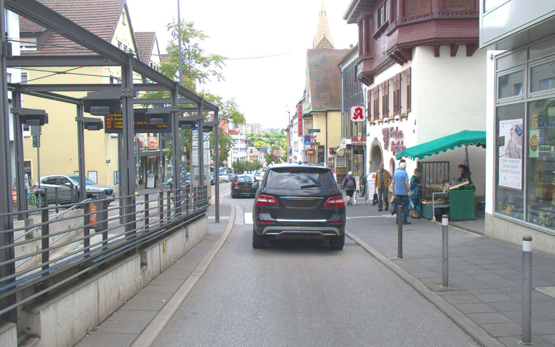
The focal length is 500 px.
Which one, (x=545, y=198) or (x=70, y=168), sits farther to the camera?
(x=70, y=168)

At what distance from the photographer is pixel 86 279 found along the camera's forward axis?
4746 millimetres

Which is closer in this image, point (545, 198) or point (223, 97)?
point (223, 97)

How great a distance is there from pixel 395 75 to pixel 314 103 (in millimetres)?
33143

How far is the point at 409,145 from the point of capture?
1847cm

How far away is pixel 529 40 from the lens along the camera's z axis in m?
9.48

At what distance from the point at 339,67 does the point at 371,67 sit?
3243 centimetres

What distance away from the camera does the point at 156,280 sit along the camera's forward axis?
693 cm

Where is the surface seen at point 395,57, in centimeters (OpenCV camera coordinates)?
(452, -420, 1905)

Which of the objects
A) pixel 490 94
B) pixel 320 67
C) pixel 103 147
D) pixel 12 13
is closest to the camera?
pixel 12 13

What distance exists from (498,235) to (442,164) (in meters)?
6.53

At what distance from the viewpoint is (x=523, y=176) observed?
9.96m

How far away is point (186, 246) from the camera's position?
30.6 ft

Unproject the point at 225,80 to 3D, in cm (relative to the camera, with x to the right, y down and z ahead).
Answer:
(-209, -356, 2012)

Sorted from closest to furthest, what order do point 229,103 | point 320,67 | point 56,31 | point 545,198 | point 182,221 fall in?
1. point 56,31
2. point 182,221
3. point 229,103
4. point 545,198
5. point 320,67

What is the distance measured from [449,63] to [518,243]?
29.0 ft

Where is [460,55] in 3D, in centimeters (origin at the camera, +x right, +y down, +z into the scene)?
(632, -387, 1719)

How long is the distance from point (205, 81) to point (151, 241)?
15.4 m

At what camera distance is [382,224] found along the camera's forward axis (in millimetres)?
14787

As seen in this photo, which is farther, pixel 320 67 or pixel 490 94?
pixel 320 67

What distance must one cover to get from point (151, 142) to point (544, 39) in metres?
37.1

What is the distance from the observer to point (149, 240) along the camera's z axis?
266 inches

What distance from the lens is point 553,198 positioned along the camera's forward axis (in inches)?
929
